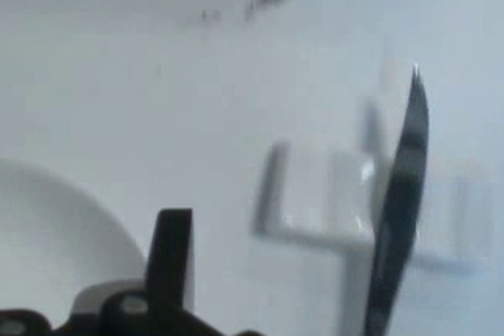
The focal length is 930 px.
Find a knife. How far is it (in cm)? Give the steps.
Position in the image: (402, 198)
Edges: (376, 228), (414, 234)
Span in pixels = sqrt((414 - 376)^2 + (234 - 228)^2) = 38 px
Actual span ≈ 1.8 cm
Distance from the camera = focal length * actual span / span in pixels = 930 * 1.8 / 38 = 44.1 cm
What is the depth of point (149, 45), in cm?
44.3
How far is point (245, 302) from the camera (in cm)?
42.2
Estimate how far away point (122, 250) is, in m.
0.397
